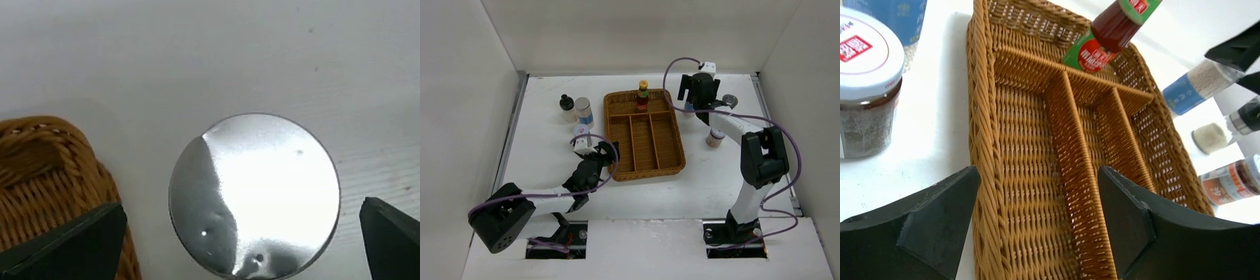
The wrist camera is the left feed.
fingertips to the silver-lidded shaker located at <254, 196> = 0.6 inches
